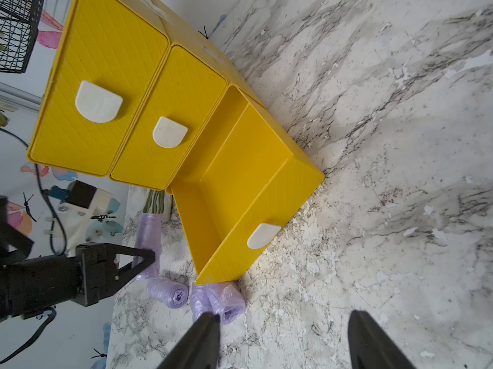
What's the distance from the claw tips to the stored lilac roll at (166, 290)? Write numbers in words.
Thirty-five centimetres

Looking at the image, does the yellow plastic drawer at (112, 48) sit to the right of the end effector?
No

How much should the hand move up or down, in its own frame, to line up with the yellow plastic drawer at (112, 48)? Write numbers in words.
Up by eleven centimetres

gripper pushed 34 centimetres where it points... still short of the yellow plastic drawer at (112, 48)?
No

